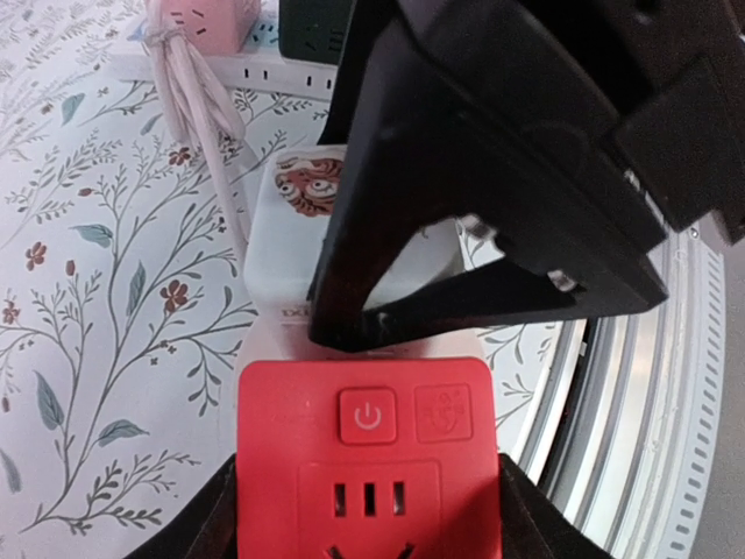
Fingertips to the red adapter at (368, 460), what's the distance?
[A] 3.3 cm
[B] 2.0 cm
B
